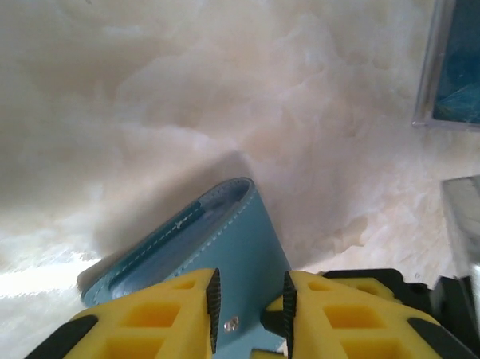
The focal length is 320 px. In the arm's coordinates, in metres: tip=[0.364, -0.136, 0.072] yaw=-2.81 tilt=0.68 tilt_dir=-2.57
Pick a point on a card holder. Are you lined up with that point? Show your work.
Card holder: pixel (231, 239)
Where the gripper would land if it went straight down: (186, 231)
Error right in the image ≈ 0.016 m
Error up in the image ≈ -0.006 m
Image right, in the arm's axes = (cos(yaw), sin(yaw)) = (cos(-2.81), sin(-2.81)) = (-0.946, -0.326)
Image up, in the arm's axes = (-sin(yaw), cos(yaw)) = (0.326, -0.946)
Move = error right * image right + error up * image up = 0.016 * (-0.946, -0.326) + (-0.006) * (0.326, -0.946) = (-0.017, 0.000) m
New position = tip + move = (0.364, -0.136) + (-0.017, 0.000) = (0.347, -0.136) m
Distance to move = sqrt((-0.017)^2 + 0.000^2) = 0.017 m
Lined up (within 0.02 m)? 0.017 < 0.02, so yes
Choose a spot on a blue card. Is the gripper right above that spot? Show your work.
Blue card: pixel (474, 56)
Where the gripper would land if it went straight down: (186, 231)
Error right in the image ≈ 0.215 m
Error up in the image ≈ 0.073 m
Image right, in the arm's axes = (cos(yaw), sin(yaw)) = (cos(-2.81), sin(-2.81)) = (-0.946, -0.326)
Image up, in the arm's axes = (-sin(yaw), cos(yaw)) = (0.326, -0.946)
Move = error right * image right + error up * image up = 0.215 * (-0.946, -0.326) + 0.073 * (0.326, -0.946) = (-0.180, -0.139) m
New position = tip + move = (0.364, -0.136) + (-0.180, -0.139) = (0.184, -0.275) m
Distance to move = sqrt((-0.180)^2 + (-0.139)^2) = 0.227 m
Lined up (within 0.02 m)? 0.227 >= 0.02, so no
